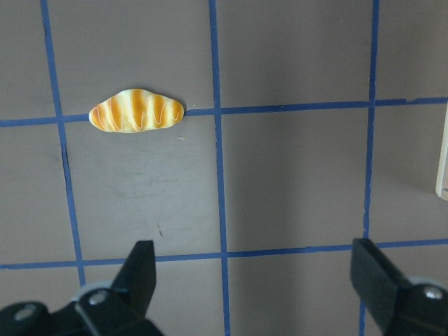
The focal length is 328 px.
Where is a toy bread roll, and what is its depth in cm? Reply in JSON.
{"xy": [136, 110], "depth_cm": 46.2}
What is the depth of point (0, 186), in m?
0.51
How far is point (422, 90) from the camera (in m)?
0.50
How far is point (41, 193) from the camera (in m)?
0.52
